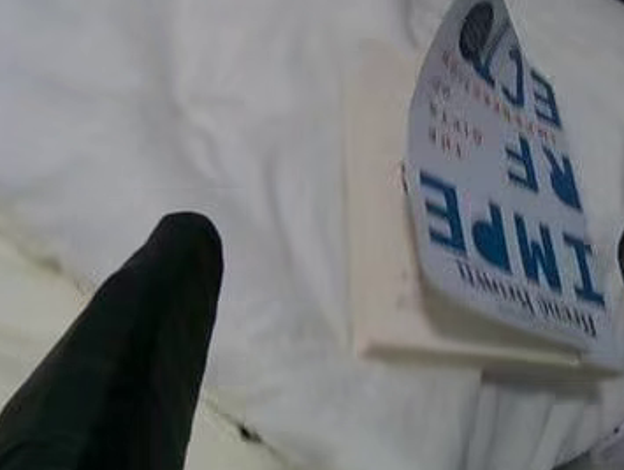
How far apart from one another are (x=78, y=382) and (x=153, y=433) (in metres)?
0.011

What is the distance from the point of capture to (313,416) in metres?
0.305

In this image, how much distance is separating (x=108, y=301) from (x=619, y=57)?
1.596 feet

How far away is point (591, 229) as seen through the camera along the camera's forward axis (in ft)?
1.321

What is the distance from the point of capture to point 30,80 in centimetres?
40.4

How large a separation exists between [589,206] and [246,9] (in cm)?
24.3

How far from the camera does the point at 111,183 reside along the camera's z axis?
35.6cm

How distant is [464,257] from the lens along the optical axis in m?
0.321

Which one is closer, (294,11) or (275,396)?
(275,396)

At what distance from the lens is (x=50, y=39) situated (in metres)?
0.425

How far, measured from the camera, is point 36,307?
354 mm

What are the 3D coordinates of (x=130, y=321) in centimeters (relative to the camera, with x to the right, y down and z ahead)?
(-1.9, 0.9, 8.0)

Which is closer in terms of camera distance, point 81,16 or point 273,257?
point 273,257

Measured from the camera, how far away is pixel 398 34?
1.488ft

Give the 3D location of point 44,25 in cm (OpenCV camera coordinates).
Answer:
(-16.1, -12.6, 43.3)

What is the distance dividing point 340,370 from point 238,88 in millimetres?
178

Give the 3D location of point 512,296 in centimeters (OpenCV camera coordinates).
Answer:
(9.2, 2.8, 32.9)

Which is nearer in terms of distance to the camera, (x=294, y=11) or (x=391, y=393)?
(x=391, y=393)

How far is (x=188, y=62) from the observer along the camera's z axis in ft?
1.379

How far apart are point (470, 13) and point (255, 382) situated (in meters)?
0.210

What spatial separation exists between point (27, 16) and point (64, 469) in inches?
16.98
